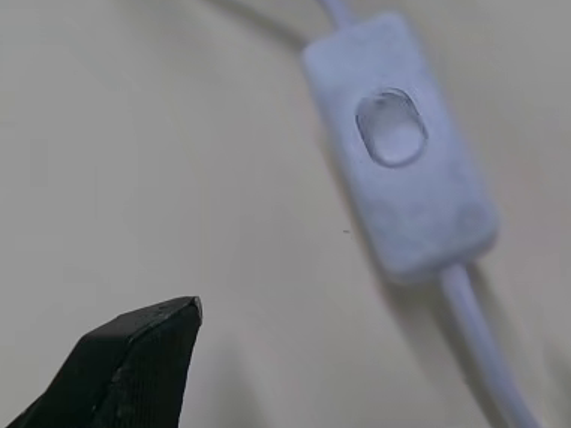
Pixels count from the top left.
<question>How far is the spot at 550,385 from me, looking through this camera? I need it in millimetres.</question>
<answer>128 millimeters</answer>
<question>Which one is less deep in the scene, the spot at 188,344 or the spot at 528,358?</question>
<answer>the spot at 188,344</answer>
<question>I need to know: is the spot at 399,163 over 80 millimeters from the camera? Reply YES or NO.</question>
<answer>YES</answer>
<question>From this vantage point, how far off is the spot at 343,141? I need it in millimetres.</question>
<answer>123 millimeters</answer>
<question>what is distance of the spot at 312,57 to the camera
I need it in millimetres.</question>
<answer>134 millimeters</answer>
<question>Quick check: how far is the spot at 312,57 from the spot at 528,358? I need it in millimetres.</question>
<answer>85 millimeters</answer>
